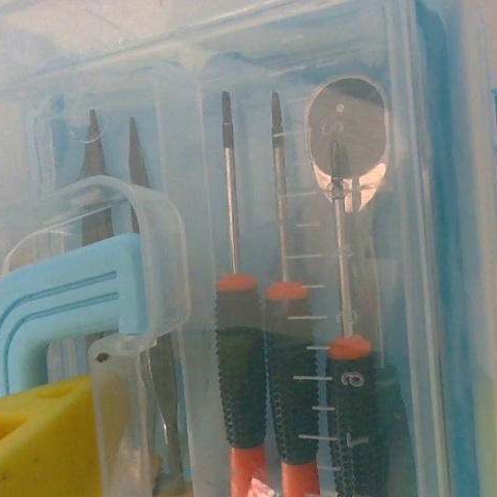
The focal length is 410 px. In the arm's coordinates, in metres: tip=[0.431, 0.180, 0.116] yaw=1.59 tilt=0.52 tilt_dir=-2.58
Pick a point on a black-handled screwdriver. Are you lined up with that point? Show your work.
Black-handled screwdriver: pixel (241, 359)
Going straight down, the gripper lands at: (311, 386)
Offset right in the picture ≈ -0.018 m
Offset up in the picture ≈ 0.005 m
Picture right, in the arm's axes = (cos(yaw), sin(yaw)) = (cos(1.59), sin(1.59)) = (-0.019, 1.000)
Picture up, in the arm's axes = (-sin(yaw), cos(yaw)) = (-1.000, -0.019)
Move = offset right × picture right + offset up × picture up = -0.018 × (-0.019, 1.000) + 0.005 × (-1.000, -0.019) = (-0.005, -0.018) m
Target = tip + move = (0.431, 0.180) + (-0.005, -0.018) = (0.426, 0.162) m
Length of the move = √((-0.005)² + (-0.018)²) = 0.019 m
Lined up (within 0.02 m)? 0.019 < 0.02, so yes
